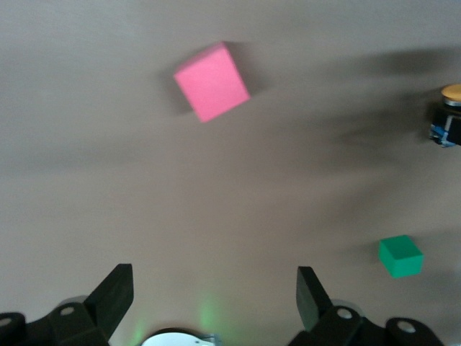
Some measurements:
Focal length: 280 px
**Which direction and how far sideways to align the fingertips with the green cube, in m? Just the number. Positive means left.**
-0.303

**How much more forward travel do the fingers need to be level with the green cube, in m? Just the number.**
0.311

